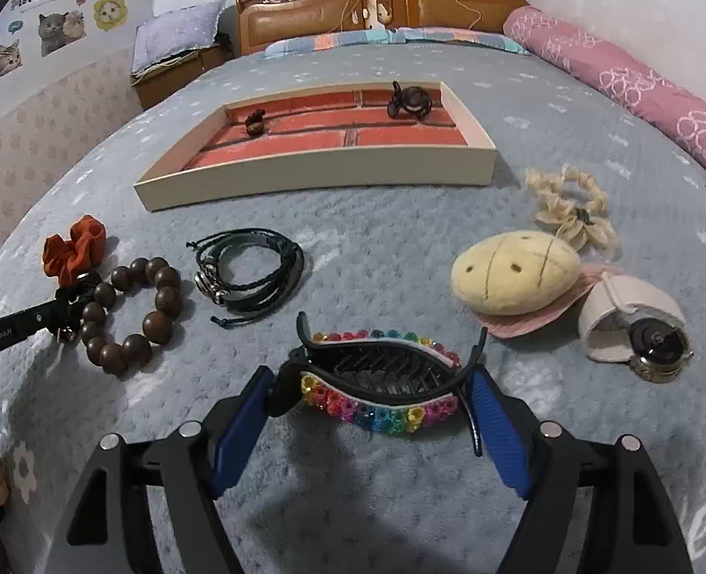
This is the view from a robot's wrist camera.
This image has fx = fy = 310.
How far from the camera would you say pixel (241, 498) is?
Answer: 3.8 in.
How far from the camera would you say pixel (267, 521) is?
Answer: 3.6 in.
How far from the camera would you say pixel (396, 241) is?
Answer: 7.5 in.
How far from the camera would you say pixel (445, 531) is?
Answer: 3.2 in.
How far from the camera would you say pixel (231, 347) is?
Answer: 5.9 in.
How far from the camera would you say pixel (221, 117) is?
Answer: 15.0 in.
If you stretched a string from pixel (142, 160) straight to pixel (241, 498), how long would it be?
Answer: 20.2 in.
